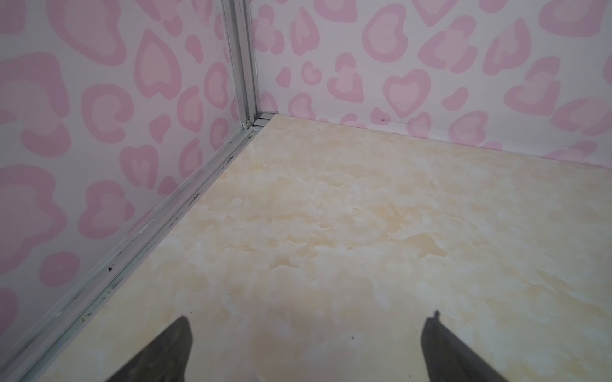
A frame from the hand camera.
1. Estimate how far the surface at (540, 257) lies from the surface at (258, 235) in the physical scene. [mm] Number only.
288
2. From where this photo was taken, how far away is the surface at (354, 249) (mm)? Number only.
243
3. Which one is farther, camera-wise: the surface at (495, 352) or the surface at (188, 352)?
surface at (495, 352)
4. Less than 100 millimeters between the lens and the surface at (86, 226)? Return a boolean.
false
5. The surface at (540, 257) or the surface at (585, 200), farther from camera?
surface at (585, 200)
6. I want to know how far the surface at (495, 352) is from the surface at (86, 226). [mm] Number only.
398
